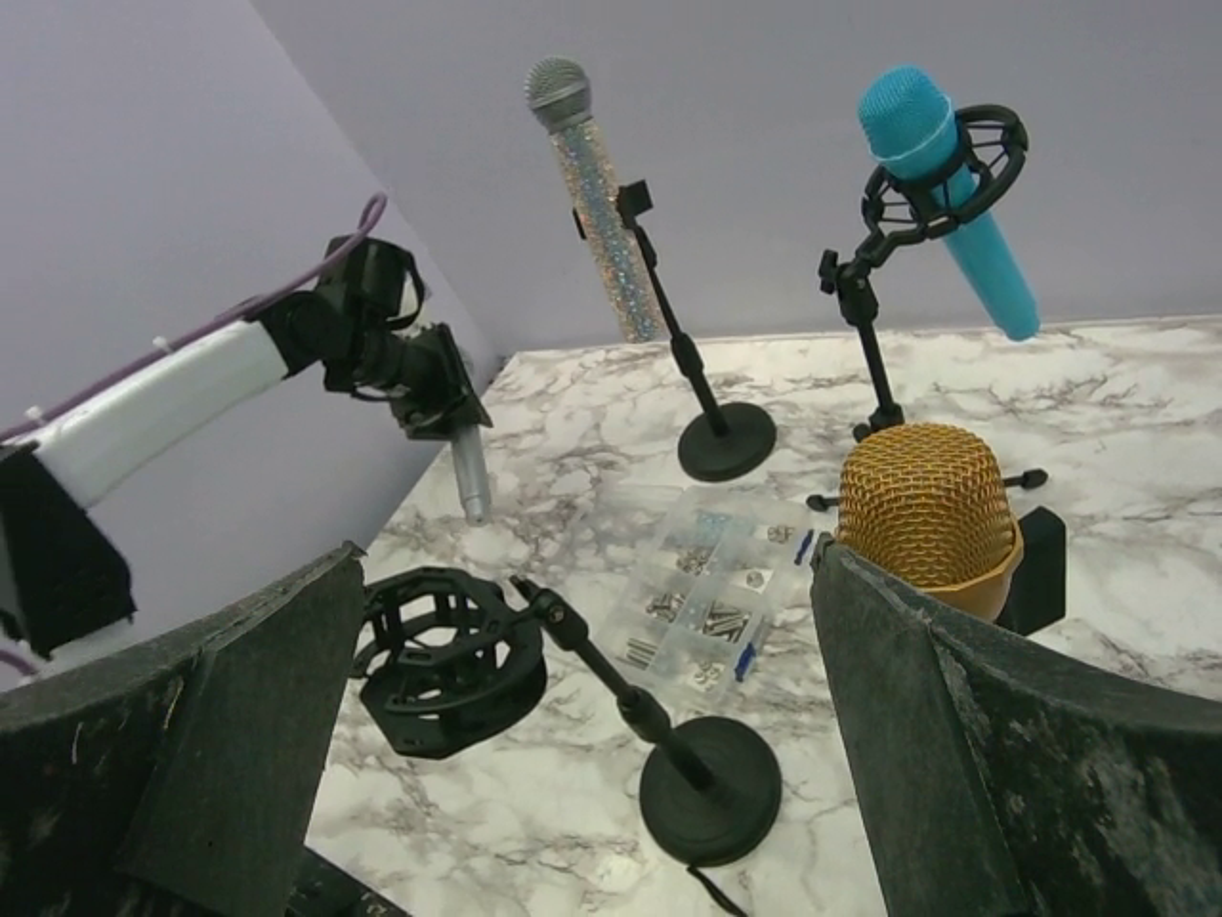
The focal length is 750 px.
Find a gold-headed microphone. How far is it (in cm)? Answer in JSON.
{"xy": [927, 514], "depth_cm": 18.7}
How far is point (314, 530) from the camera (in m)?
0.96
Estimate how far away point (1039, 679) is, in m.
0.08
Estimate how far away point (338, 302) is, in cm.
64.2
